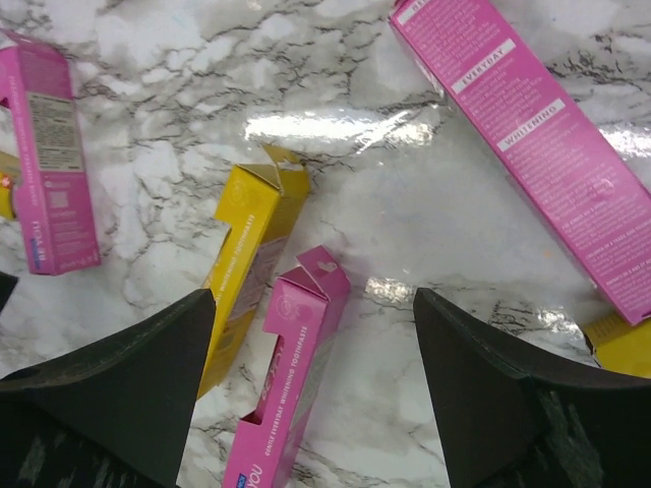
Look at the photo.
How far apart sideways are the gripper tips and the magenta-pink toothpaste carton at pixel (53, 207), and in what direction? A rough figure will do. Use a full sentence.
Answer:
In the left-right direction, the magenta-pink toothpaste carton at pixel (53, 207) is displaced from the claw by 0.19 meters to the left.
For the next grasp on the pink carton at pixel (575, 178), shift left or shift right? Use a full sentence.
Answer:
The side of the gripper that the pink carton at pixel (575, 178) is on is the right.
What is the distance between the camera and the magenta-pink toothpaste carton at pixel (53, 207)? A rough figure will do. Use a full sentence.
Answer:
The depth of the magenta-pink toothpaste carton at pixel (53, 207) is 0.28 meters.
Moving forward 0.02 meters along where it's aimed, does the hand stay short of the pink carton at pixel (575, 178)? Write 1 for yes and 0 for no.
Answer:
1
